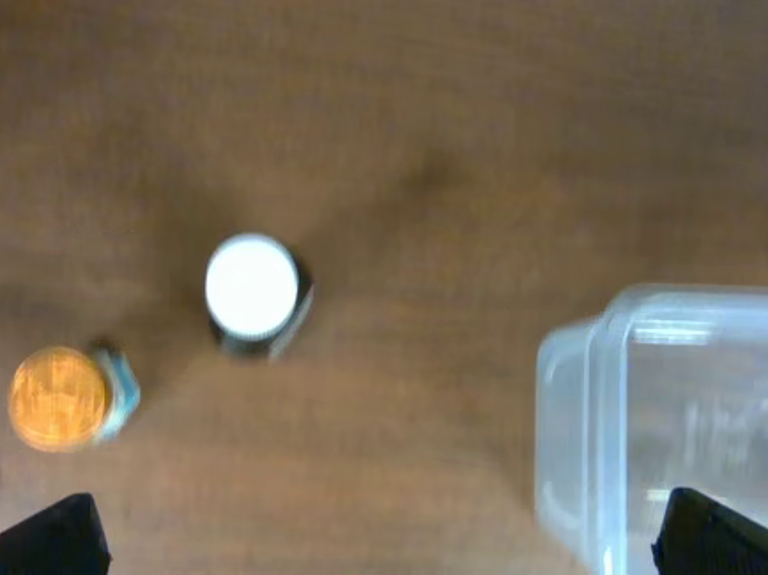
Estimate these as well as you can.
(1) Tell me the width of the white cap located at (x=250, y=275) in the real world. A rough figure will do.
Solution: 0.03 m
